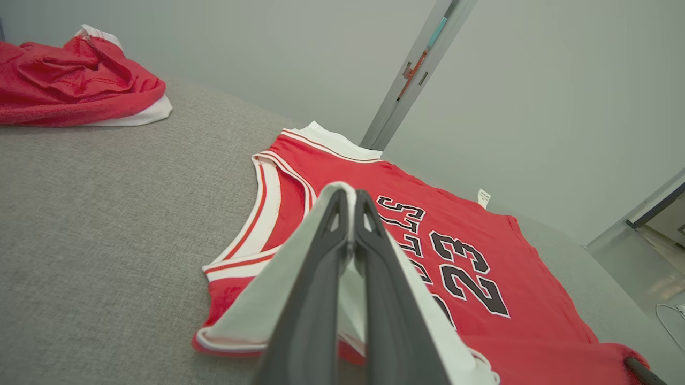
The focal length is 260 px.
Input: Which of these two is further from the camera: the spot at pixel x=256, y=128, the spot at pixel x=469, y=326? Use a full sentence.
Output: Comparing the spot at pixel x=256, y=128 with the spot at pixel x=469, y=326, the object at greater depth is the spot at pixel x=256, y=128.
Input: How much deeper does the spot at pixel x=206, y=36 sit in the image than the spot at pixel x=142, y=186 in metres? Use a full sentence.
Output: The additional distance from the camera to the spot at pixel x=206, y=36, beyond the spot at pixel x=142, y=186, is 0.406 m.
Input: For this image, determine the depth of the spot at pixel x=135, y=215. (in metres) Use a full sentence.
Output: The spot at pixel x=135, y=215 is at a depth of 0.184 m.
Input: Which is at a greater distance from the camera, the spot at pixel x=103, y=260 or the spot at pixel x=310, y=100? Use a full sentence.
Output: Between the spot at pixel x=103, y=260 and the spot at pixel x=310, y=100, the one lying at greater depth is the spot at pixel x=310, y=100.
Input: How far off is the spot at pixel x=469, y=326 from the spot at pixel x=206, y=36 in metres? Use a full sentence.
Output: The straight-line distance between the spot at pixel x=206, y=36 and the spot at pixel x=469, y=326 is 0.755 m.
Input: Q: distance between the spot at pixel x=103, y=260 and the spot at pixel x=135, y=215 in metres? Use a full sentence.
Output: Between the spot at pixel x=103, y=260 and the spot at pixel x=135, y=215, the distance is 0.039 m.
